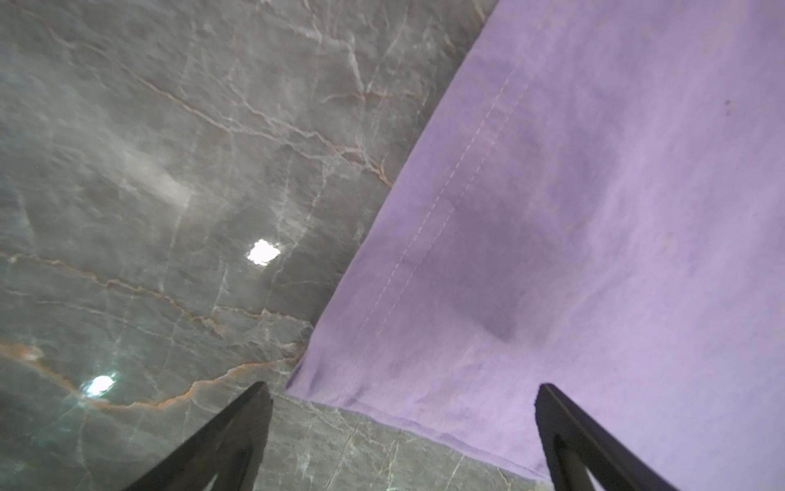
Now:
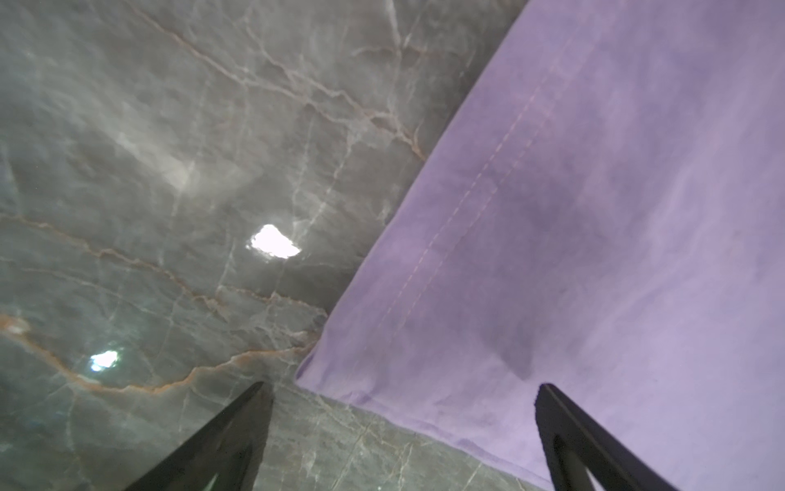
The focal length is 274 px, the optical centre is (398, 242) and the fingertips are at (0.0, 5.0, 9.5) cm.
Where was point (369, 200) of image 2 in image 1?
[345, 224]
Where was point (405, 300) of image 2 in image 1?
[381, 309]
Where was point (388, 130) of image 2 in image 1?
[357, 163]
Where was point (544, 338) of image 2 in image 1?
[510, 336]
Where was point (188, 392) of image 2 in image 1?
[190, 405]
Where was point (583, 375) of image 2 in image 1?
[548, 368]
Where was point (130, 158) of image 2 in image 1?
[132, 199]
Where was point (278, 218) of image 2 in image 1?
[265, 244]
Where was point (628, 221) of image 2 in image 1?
[570, 229]
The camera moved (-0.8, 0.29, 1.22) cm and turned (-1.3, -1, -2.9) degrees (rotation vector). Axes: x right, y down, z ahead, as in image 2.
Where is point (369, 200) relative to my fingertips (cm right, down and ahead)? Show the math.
In image 1: (345, 224)
Lens distortion: small
With the camera's turn undone = (345, 224) rotated by (1.3, 1, 2.9) degrees = (351, 215)
Shift in x = 351 - 369 = -18 px
Pixels from centre = 351 - 398 = -47 px
Depth = (focal length * move right - pixels from centre * move ahead) / shift = (274 * (-0.8) - (-47) * 1.22) / (-18) = (-219.2 - (-57.34)) / (-18) = -161.86 / (-18) = 9.0 cm
Right of the camera = (x - centre x) * depth / focal length = (369 - 398) * 9.0 / 274 = -1.0 cm
Down from the camera = (y - centre y) * depth / focal length = (200 - 242) * 9.0 / 274 = -1.4 cm
Offset = (right, down, depth) - fingertips = (-1.0, -1.4, 9.0) - (0.0, 5.0, 9.5) = (-1.0, -6.4, -0.5) cm
Would closing now pinch that exact spot? no
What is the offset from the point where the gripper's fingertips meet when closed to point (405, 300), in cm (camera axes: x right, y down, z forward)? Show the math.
In image 1: (381, 309)
Lens distortion: small
With the camera's turn undone = (381, 309) rotated by (1.3, 1, 2.9) degrees = (383, 302)
Shift in x = 383 - 405 = -22 px
Pixels from centre = 383 - 398 = -15 px
Depth = (focal length * move right - pixels from centre * move ahead) / shift = (274 * (-0.8) - (-15) * 1.22) / (-22) = (-219.2 - (-18.3)) / (-22) = -200.9 / (-22) = 9.1 cm
Right of the camera = (x - centre x) * depth / focal length = (405 - 398) * 9.1 / 274 = 0.2 cm
Down from the camera = (y - centre y) * depth / focal length = (300 - 242) * 9.1 / 274 = 1.9 cm
Offset = (right, down, depth) - fingertips = (0.2, 1.9, 9.1) - (0.0, 5.0, 9.5) = (0.2, -3.1, -0.4) cm
Would closing now pinch that exact spot? no
